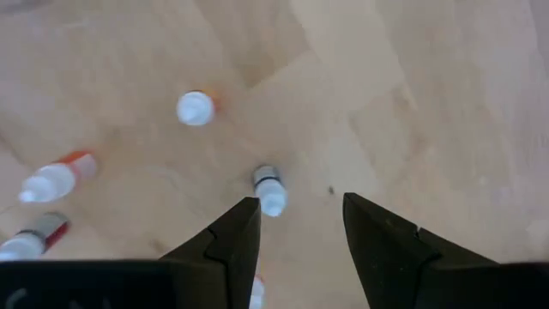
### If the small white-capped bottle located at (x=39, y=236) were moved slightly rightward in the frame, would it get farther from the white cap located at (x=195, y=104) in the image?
No

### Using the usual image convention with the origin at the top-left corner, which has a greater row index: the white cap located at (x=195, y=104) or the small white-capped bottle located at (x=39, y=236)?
The small white-capped bottle

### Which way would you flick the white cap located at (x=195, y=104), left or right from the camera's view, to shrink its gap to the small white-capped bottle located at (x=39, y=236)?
Left

